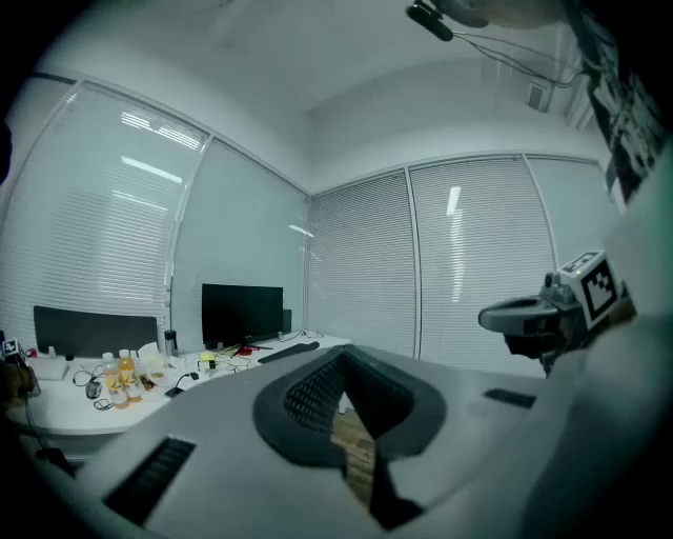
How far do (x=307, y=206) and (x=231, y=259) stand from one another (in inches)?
47.64

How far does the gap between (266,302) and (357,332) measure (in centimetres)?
86.4

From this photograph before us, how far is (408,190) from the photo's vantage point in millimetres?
1354

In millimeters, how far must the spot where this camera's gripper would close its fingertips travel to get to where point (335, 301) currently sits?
1530

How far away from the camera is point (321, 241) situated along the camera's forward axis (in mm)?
1800

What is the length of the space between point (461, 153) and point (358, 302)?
178.2 cm

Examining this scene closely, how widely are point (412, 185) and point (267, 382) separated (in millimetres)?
1714

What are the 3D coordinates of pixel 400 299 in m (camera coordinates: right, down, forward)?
(0.526, 0.261, 1.300)

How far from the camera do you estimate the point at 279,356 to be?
916mm

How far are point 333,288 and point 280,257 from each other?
64.9 cm

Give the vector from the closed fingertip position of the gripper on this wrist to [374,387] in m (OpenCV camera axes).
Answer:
(0.011, 0.009, -0.039)

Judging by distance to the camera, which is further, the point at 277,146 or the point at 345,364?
the point at 277,146

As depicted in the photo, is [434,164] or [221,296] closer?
[221,296]

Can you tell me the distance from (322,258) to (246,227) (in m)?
0.841

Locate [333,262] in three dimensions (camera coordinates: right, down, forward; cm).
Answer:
(-5.4, -7.0, 168.3)

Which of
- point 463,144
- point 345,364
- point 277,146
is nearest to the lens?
point 345,364

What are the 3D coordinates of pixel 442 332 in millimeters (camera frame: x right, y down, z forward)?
(829, 507, 1095)

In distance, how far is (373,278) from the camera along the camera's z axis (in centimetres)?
144.5

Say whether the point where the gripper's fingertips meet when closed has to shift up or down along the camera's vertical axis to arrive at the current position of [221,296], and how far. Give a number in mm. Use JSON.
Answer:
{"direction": "down", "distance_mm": 125}

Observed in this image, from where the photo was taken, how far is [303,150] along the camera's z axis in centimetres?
194.7

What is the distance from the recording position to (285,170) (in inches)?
65.14

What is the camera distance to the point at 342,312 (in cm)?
155.8

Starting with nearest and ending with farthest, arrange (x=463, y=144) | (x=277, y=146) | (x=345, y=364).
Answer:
(x=345, y=364) < (x=463, y=144) < (x=277, y=146)

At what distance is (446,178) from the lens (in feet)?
3.904

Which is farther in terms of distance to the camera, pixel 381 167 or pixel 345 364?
pixel 381 167

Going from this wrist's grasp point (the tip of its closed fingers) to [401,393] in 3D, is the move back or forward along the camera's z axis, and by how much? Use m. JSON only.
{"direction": "back", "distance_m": 0.054}

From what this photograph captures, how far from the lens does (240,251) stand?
120.4cm
